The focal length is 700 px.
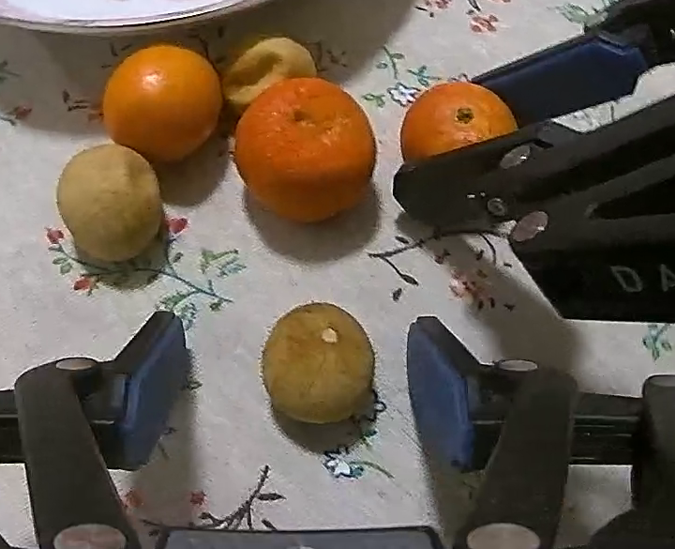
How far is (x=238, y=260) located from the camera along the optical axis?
18.2 centimetres

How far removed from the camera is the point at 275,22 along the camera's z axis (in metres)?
0.219

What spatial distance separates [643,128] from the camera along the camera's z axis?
110 millimetres

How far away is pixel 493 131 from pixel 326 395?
0.080 meters

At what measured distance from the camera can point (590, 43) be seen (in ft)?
0.524

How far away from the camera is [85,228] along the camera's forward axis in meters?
0.163

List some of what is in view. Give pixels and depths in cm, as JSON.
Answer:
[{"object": "small yellow-brown fruit", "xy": [320, 362], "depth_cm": 14.9}]

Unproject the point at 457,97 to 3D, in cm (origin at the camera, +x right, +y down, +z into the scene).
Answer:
(3.2, -4.6, 17.8)

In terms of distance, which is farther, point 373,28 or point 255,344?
point 373,28

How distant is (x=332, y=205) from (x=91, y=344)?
2.75 inches

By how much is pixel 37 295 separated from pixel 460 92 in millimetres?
124

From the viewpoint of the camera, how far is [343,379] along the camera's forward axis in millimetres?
150

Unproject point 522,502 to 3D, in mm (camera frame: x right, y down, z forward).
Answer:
(19, 24, 70)

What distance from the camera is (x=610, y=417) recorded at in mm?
95

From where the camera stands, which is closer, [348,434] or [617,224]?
[617,224]

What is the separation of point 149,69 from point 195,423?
0.090 metres

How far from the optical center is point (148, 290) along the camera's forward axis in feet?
0.578

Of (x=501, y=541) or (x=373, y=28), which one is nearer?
(x=501, y=541)
